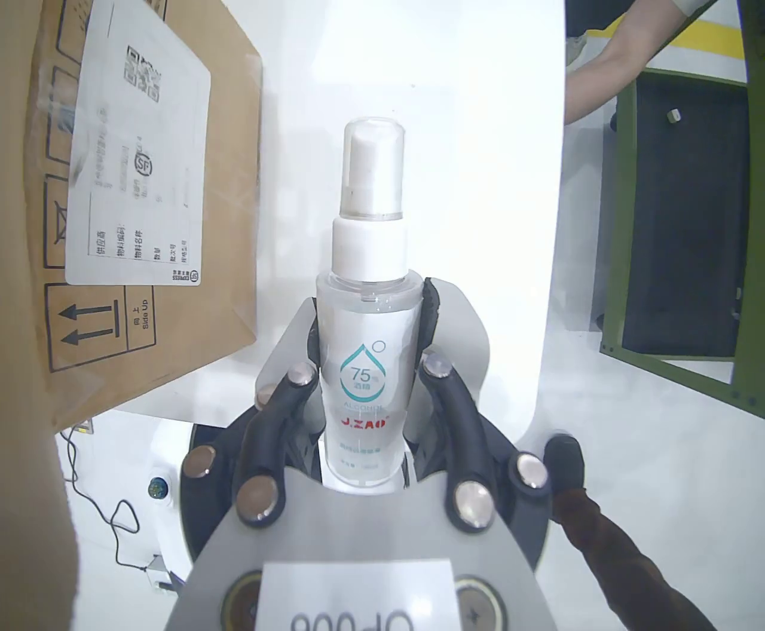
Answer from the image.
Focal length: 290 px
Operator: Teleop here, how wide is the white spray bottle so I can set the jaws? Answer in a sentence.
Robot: The physical width of the white spray bottle comes out to 0.037 metres.
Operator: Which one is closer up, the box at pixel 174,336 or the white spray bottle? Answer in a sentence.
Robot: Of the box at pixel 174,336 and the white spray bottle, the camera is closer to the white spray bottle.
